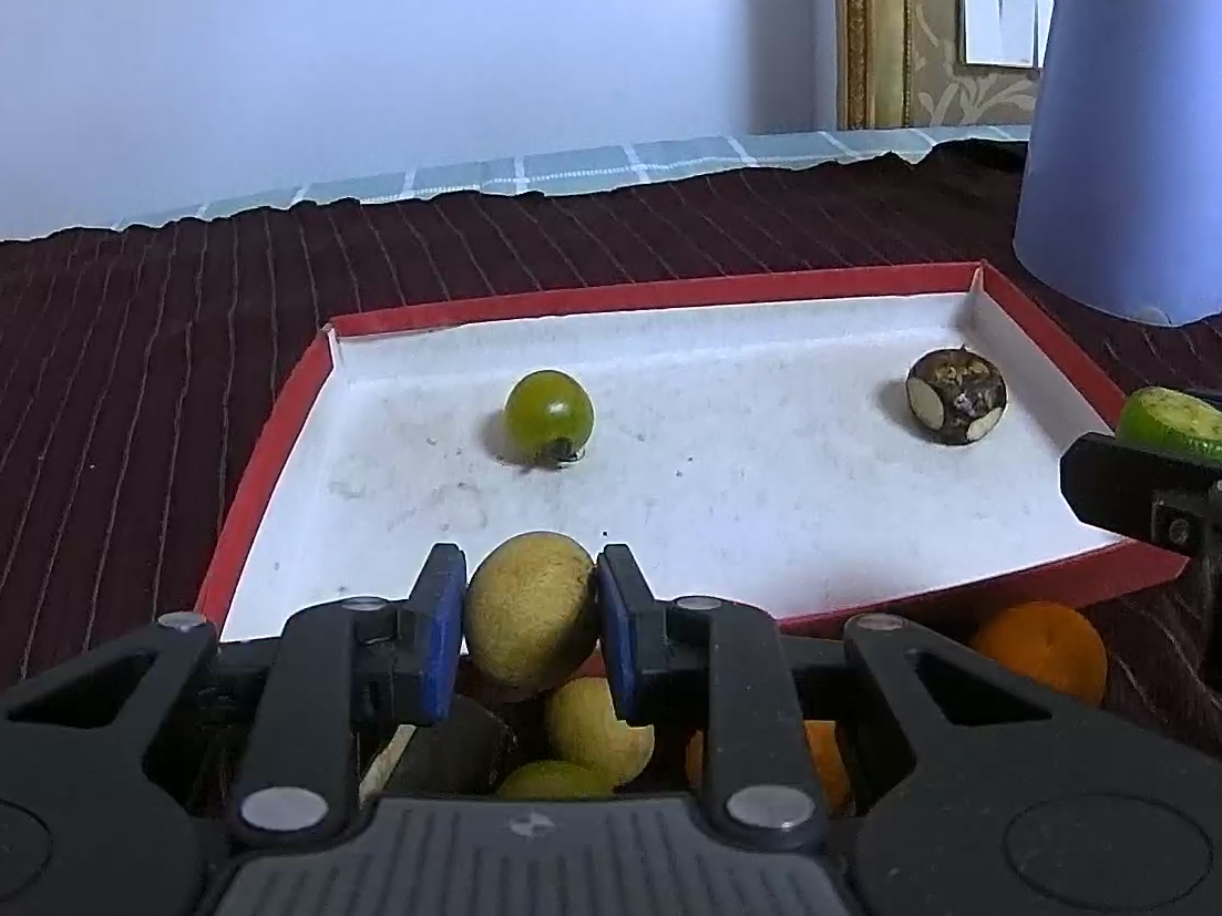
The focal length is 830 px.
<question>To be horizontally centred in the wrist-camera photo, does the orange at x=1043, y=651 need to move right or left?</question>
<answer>Left.</answer>
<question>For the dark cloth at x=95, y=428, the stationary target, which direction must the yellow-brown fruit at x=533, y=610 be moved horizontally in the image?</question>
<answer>Left.</answer>
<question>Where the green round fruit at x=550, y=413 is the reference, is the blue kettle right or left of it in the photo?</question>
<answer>Right.</answer>
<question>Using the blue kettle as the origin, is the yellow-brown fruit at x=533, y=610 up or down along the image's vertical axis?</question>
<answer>Down.</answer>
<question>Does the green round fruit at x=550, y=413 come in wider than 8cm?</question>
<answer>No.</answer>
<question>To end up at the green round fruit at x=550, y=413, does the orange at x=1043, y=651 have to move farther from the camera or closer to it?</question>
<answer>Farther.</answer>
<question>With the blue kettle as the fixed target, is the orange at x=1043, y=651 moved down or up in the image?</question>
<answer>Up.</answer>
